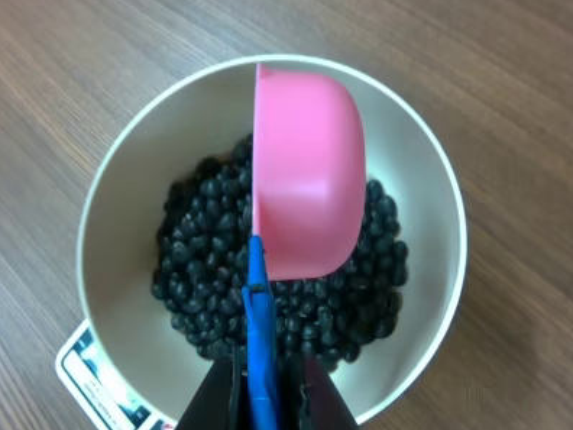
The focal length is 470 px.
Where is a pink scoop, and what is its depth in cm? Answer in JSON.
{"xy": [310, 155], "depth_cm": 13.3}
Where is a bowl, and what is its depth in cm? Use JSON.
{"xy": [191, 123], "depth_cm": 24.3}
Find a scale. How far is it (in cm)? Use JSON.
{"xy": [133, 427], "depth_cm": 27.3}
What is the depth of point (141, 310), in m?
0.23
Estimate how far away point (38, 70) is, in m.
0.38
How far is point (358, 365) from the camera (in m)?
0.22
